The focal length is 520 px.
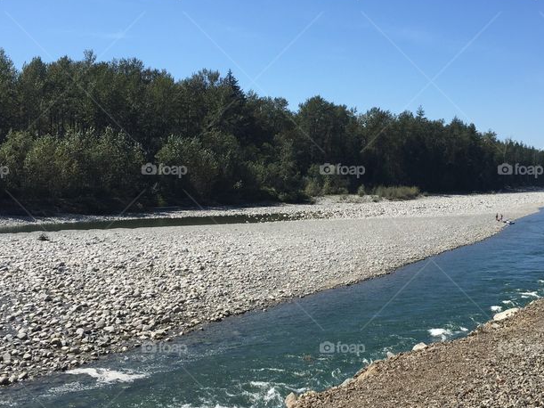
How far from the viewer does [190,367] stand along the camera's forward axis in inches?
531

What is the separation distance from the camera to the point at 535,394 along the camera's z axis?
7.76 meters

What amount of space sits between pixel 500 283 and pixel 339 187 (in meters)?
54.7

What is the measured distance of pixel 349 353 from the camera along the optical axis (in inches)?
549

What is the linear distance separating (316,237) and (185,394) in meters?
22.0

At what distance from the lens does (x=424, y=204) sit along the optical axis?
67.8m

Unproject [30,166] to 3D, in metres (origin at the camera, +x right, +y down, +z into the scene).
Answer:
(-20.40, -3.15, 47.12)

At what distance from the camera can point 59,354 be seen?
46.2ft

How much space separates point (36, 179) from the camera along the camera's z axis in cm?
4762

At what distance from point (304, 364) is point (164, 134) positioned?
57288 mm

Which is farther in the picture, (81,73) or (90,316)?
(81,73)

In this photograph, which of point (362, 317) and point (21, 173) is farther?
point (21, 173)

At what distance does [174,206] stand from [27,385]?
146ft

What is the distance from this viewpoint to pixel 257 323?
1691 centimetres

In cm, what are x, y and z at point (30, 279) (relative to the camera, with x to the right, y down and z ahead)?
(-872, 277, 1995)

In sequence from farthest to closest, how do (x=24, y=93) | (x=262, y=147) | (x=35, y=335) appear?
(x=262, y=147) > (x=24, y=93) > (x=35, y=335)

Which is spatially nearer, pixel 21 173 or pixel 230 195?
pixel 21 173

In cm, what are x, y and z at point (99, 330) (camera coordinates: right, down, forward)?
(-500, 370, 1573)

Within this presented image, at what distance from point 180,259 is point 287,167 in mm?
48445

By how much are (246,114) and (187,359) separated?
68.9 metres

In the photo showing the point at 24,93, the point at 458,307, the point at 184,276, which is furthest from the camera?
the point at 24,93

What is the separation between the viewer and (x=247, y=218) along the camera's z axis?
4707 cm

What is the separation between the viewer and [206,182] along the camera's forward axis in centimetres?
5966
